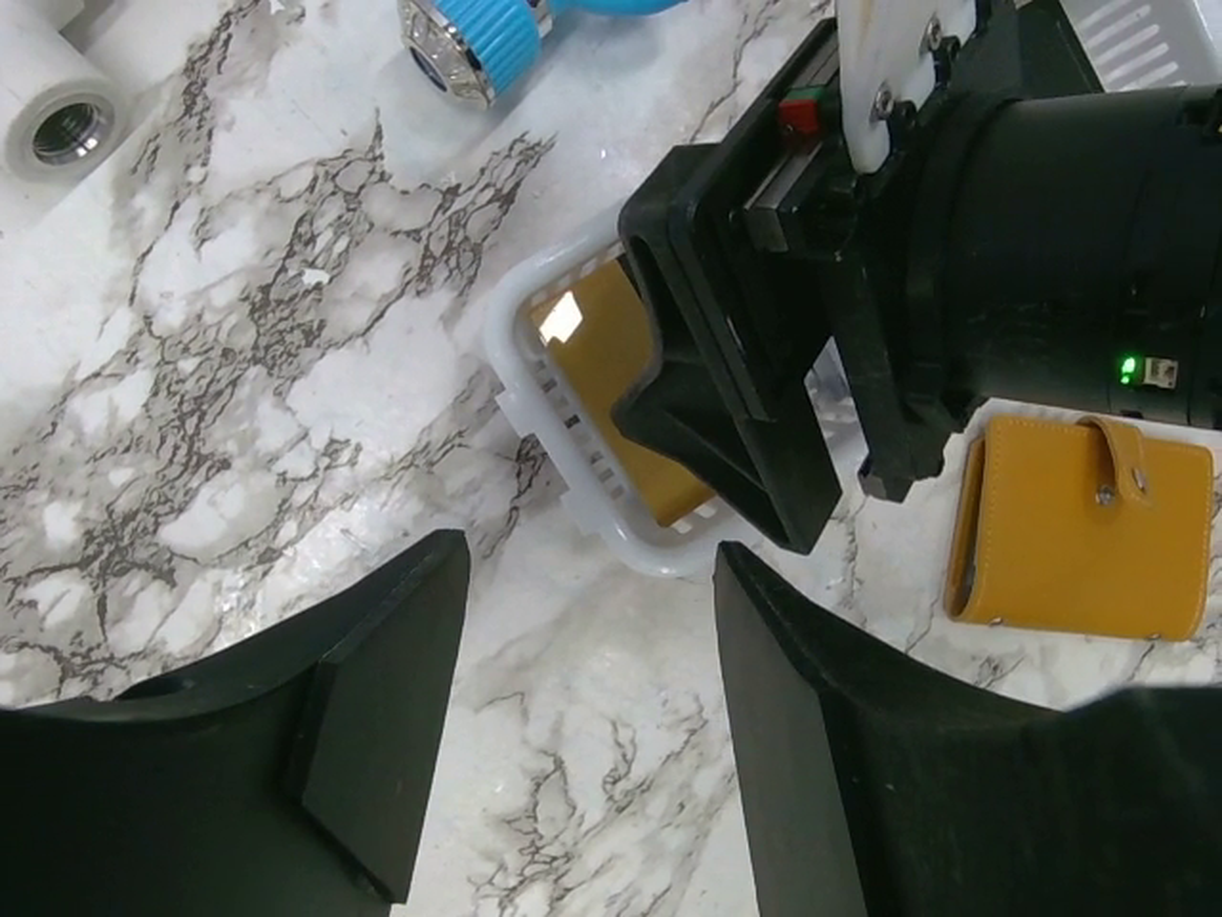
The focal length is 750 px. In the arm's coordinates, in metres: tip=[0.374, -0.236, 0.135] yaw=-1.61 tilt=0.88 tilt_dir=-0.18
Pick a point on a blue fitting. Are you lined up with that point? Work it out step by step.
Blue fitting: pixel (468, 39)
Spot straight below the gripper: (542, 517)
Offset right in the image ≈ -0.024 m
Offset up in the image ≈ 0.139 m
Image right, in the arm's axes = (cos(yaw), sin(yaw)) = (cos(-1.61), sin(-1.61)) = (-0.039, -0.999)
Image up, in the arm's axes = (-sin(yaw), cos(yaw)) = (0.999, -0.039)
Move = offset right · image right + offset up · image up = -0.024 · (-0.039, -0.999) + 0.139 · (0.999, -0.039) = (0.140, 0.019) m
Goal = tip + move = (0.374, -0.236) + (0.140, 0.019) = (0.514, -0.217) m
Length of the move = √(0.140² + 0.019²) = 0.141 m
Lined up (within 0.02 m)? 0.141 ≥ 0.02, so no
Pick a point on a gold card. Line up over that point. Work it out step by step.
Gold card: pixel (604, 363)
Spot straight below the gripper: (542, 517)
Offset right in the image ≈ 0.019 m
Offset up in the image ≈ 0.052 m
Image right, in the arm's axes = (cos(yaw), sin(yaw)) = (cos(-1.61), sin(-1.61)) = (-0.039, -0.999)
Image up, in the arm's axes = (-sin(yaw), cos(yaw)) = (0.999, -0.039)
Move = offset right · image right + offset up · image up = 0.019 · (-0.039, -0.999) + 0.052 · (0.999, -0.039) = (0.051, -0.021) m
Goal = tip + move = (0.374, -0.236) + (0.051, -0.021) = (0.425, -0.257) m
Length of the move = √(0.051² + (-0.021)²) = 0.055 m
Lined up already (within 0.02 m)? 0.055 ≥ 0.02, so no
